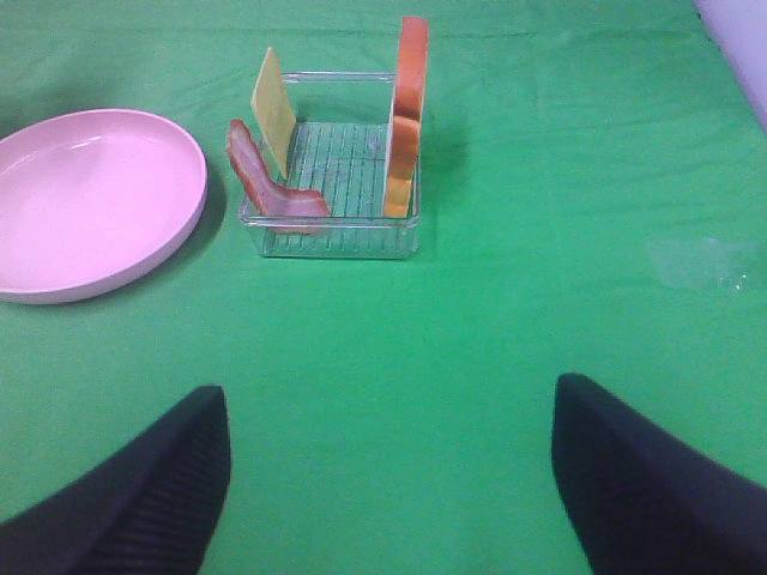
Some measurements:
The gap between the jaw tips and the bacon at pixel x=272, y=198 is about 0.39 metres.
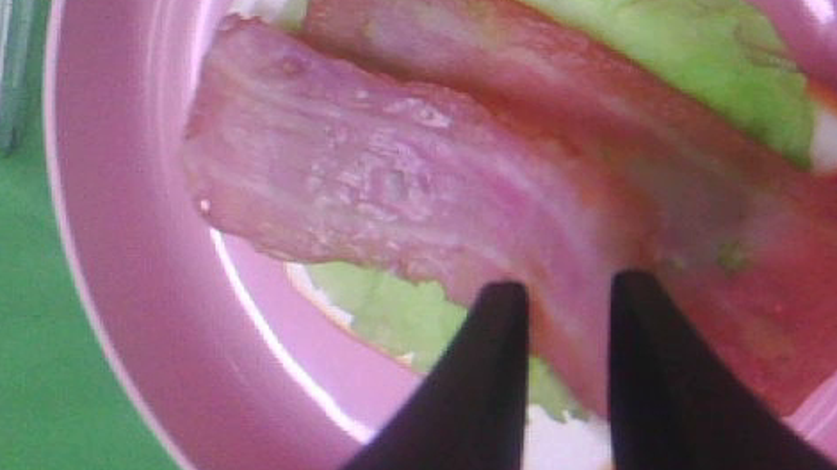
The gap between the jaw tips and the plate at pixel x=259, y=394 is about 0.14 metres.
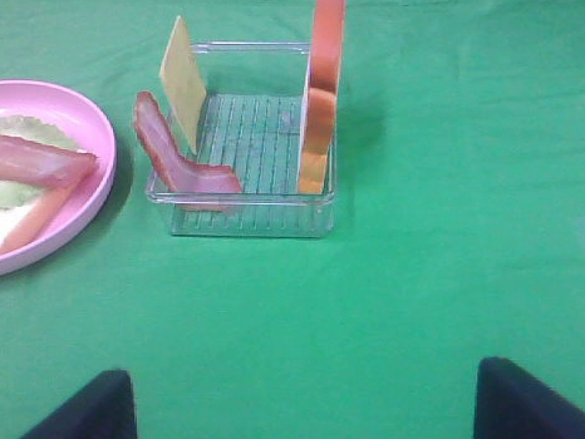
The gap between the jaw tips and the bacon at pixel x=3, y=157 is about 0.44 metres.
